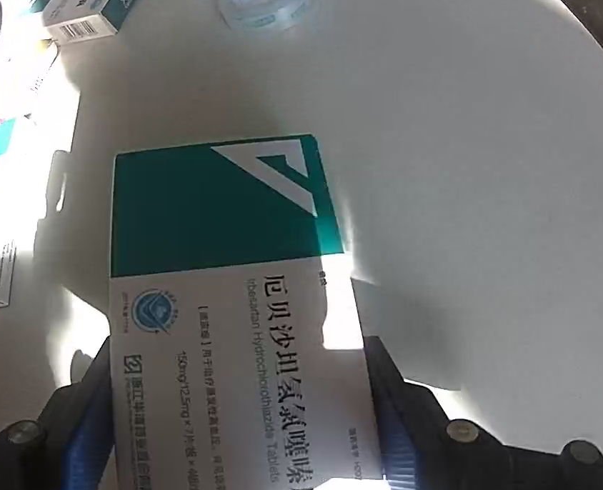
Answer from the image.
**Question:** Measure how much further back the spot at (48,193) is relative to the spot at (479,218). Tell me briefly.
**Answer:** Approximately 0.055 meters.

**Question:** Measure how much further back the spot at (586,180) is relative to the spot at (167,366). Tell me briefly.
**Answer:** Approximately 0.033 meters.

**Question:** Measure how much further back the spot at (68,192) is relative to the spot at (529,396). Tell me briefly.
**Answer:** Approximately 0.074 meters.

**Question:** Range to the spot at (298,248)? Tell me briefly.
**Answer:** I'd say 0.107 meters.

**Question:** Distance, the spot at (479,218) to the spot at (529,396)? Tell me briefly.
**Answer:** About 0.057 meters.

**Question:** For the log: distance between the spot at (68,192) and the spot at (298,248)? Tell me briefly.
**Answer:** Best guess: 0.134 meters.

